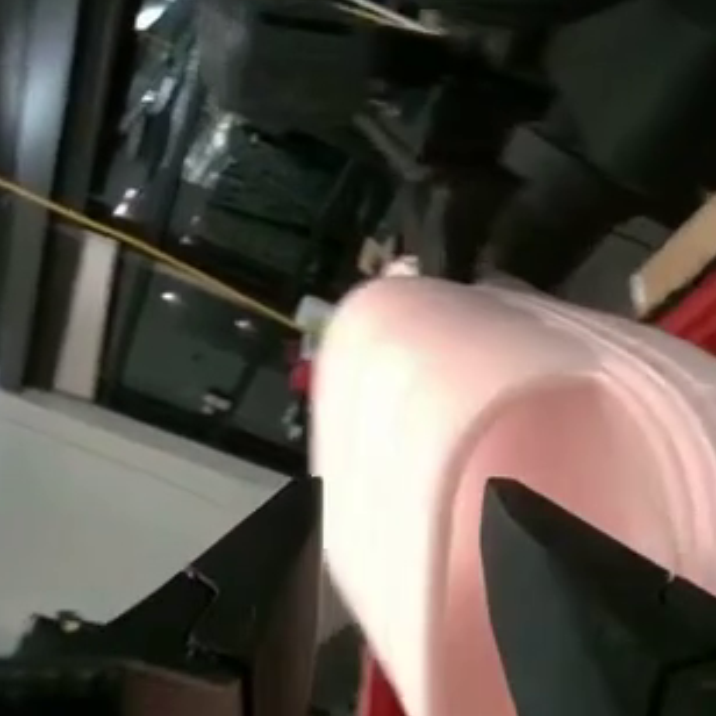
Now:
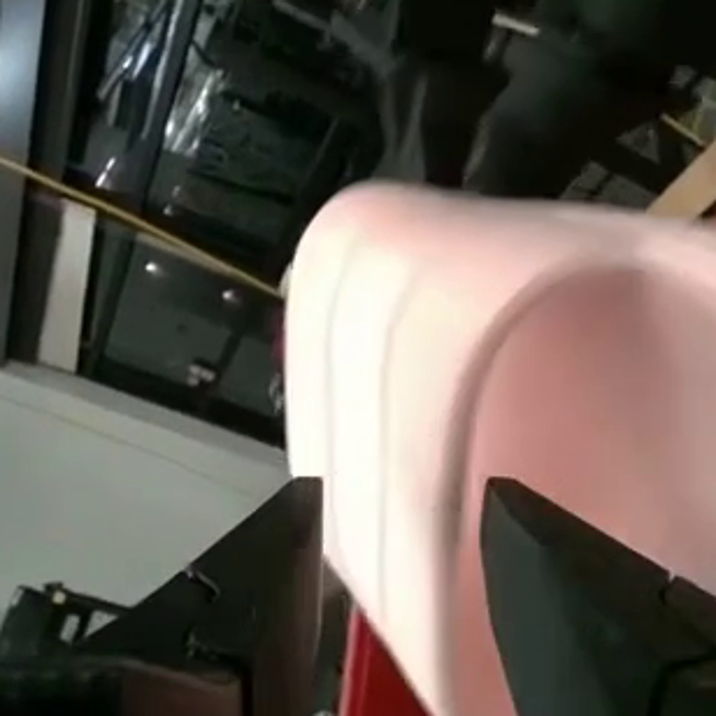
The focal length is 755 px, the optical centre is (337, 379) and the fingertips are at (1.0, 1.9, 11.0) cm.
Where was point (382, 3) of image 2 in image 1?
[409, 116]
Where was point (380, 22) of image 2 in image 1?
[406, 132]
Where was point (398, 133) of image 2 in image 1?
[418, 219]
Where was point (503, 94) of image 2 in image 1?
[516, 195]
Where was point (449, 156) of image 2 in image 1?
[465, 252]
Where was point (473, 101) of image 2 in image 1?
[489, 207]
